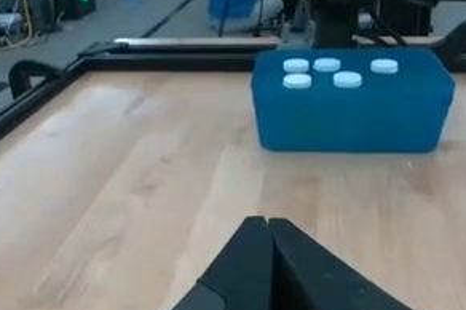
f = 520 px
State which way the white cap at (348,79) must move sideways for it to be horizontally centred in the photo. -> left
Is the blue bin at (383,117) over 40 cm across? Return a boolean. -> false
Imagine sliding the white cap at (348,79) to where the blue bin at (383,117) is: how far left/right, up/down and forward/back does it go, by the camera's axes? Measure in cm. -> right 2.7, then down 3.8, then back 2.1
